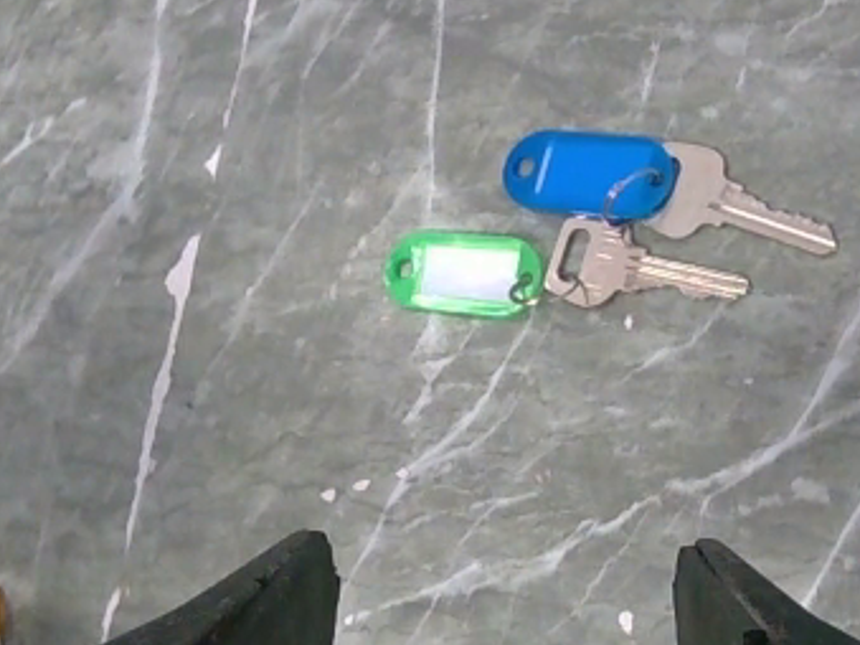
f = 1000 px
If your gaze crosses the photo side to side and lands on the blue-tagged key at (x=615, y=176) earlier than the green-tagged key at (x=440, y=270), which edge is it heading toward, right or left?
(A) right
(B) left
B
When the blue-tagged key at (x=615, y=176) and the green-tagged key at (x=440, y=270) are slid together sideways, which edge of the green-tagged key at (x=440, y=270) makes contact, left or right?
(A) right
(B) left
A
